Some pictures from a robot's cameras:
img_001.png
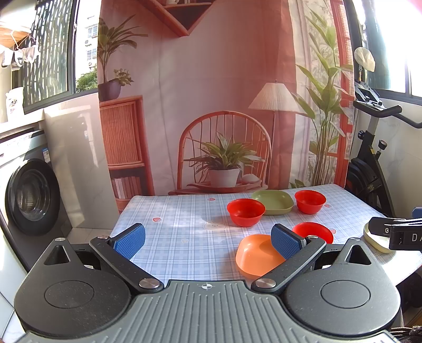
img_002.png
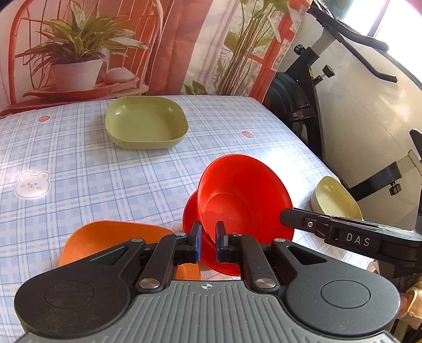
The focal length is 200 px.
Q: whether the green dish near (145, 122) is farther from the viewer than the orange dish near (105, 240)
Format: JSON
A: {"result": true}
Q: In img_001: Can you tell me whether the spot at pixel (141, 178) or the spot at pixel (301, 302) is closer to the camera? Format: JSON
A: {"result": "spot at pixel (301, 302)"}
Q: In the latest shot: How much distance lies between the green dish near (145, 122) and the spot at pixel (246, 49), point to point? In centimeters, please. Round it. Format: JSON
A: {"result_cm": 45}
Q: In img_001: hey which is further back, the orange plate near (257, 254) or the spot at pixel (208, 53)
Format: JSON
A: {"result": "spot at pixel (208, 53)"}
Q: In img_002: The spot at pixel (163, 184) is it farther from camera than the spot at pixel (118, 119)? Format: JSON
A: {"result": false}
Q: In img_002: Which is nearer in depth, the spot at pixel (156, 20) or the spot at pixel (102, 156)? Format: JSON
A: {"result": "spot at pixel (102, 156)"}
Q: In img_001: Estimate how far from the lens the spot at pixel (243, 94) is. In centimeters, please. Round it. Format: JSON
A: {"result_cm": 73}
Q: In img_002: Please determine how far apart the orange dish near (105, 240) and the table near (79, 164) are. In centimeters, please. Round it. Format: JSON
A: {"result_cm": 14}
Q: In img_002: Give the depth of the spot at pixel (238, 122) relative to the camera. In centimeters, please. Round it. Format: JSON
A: {"result_cm": 46}
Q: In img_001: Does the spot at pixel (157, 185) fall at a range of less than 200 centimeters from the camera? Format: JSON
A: {"result": true}
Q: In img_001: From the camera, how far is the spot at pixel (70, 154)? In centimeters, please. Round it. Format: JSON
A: {"result_cm": 112}
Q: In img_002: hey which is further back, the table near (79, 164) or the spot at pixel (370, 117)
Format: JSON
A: {"result": "spot at pixel (370, 117)"}
